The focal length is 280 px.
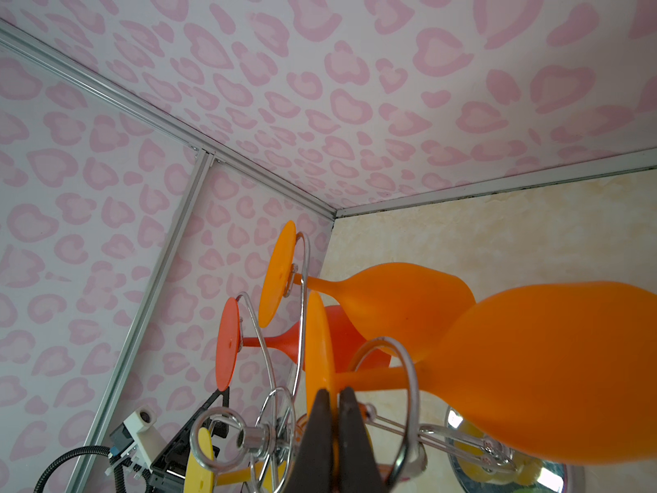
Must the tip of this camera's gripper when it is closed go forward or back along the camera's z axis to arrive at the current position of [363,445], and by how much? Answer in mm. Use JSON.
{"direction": "back", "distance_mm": 26}

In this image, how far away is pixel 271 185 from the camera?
2.604 ft

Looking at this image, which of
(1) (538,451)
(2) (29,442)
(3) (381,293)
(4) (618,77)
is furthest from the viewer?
(2) (29,442)

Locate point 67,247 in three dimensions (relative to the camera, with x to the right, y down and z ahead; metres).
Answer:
(-0.548, 0.002, 0.586)

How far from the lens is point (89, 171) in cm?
60.1

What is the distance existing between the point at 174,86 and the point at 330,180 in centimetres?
37.4

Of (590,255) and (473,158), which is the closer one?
(590,255)

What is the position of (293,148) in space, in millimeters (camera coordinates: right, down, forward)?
(-79, -205, 622)

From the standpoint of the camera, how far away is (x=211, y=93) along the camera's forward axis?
1.750ft

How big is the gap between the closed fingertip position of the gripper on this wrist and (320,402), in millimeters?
10

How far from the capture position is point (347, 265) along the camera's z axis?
0.719 meters

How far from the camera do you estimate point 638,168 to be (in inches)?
12.81

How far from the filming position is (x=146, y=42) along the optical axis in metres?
0.460

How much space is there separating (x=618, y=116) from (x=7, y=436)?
1.095m

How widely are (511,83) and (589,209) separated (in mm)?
179

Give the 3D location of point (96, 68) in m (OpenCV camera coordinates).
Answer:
(-0.470, -0.338, 0.567)

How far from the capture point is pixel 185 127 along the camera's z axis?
0.670 metres

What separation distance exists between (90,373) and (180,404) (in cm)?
20.9

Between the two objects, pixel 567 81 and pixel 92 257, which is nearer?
pixel 567 81

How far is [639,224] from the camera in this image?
0.988 ft

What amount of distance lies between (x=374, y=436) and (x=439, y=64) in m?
0.542

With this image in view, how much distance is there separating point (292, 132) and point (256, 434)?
1.676 ft

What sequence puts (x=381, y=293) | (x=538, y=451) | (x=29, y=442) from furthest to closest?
(x=29, y=442) > (x=381, y=293) > (x=538, y=451)

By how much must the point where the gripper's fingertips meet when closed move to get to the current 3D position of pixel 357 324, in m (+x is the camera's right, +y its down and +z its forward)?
(0.024, 0.008, 0.129)

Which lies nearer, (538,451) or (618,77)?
(538,451)

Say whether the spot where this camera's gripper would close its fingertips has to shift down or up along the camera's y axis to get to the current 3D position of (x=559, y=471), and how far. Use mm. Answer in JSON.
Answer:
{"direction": "down", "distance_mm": 169}

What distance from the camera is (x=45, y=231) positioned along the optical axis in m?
0.568
